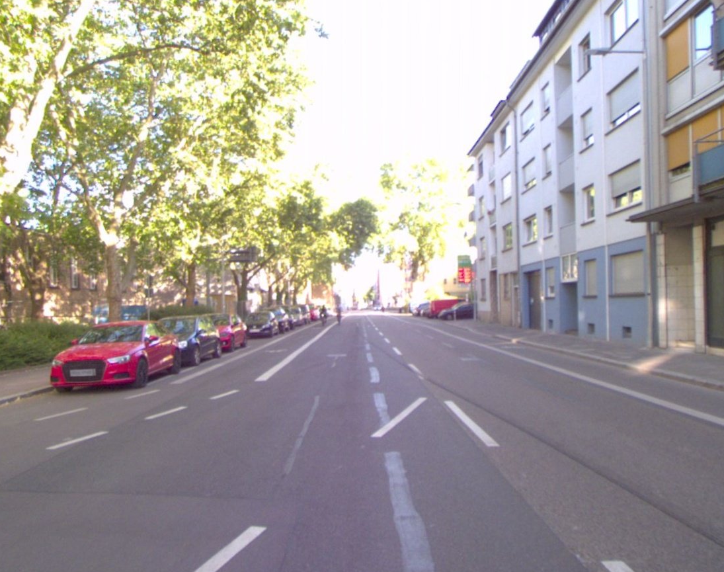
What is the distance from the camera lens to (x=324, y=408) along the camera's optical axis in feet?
31.8

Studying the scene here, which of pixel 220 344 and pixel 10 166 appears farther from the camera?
pixel 220 344

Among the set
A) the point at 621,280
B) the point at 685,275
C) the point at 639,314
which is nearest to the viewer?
the point at 685,275

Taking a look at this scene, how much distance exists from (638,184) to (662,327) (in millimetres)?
4684

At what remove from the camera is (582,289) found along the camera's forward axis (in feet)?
77.6

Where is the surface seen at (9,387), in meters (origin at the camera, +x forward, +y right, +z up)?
(13.27, -7.91, -2.29)

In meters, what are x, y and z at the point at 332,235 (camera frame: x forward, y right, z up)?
(61.75, -3.00, 5.02)

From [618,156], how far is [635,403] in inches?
499

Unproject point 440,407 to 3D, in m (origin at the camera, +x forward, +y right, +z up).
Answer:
(9.65, 1.26, -1.97)

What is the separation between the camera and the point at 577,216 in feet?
78.6

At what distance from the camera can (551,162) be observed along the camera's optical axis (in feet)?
90.8

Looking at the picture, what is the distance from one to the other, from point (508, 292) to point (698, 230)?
20.4 meters

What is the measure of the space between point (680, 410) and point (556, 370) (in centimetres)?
535

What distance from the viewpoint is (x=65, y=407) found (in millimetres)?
11113

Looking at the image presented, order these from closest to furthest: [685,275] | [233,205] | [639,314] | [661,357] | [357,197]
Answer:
1. [661,357]
2. [685,275]
3. [639,314]
4. [233,205]
5. [357,197]

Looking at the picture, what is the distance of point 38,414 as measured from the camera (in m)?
10.4

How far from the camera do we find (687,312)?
670 inches

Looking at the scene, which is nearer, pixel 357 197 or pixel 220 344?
pixel 220 344

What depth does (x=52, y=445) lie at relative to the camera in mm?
7771

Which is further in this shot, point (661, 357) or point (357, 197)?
point (357, 197)

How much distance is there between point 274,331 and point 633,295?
18.3 m

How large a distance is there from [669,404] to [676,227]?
8391 mm

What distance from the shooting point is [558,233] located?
26.4m
